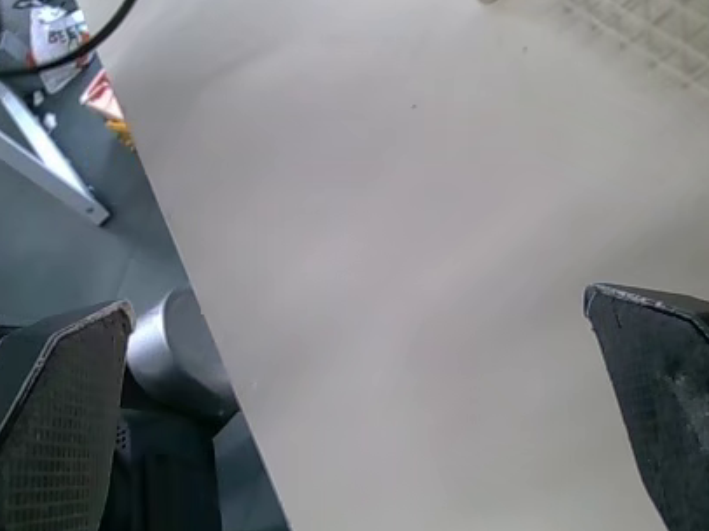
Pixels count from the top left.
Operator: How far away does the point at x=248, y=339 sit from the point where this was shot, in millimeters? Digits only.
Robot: 280
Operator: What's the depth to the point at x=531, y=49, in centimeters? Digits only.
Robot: 28.8
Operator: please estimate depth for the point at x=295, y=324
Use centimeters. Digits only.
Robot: 27.3
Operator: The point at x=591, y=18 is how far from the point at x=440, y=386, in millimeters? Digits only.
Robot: 162
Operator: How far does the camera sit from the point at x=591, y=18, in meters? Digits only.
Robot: 0.282
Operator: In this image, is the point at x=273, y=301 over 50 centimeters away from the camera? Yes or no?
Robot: No.
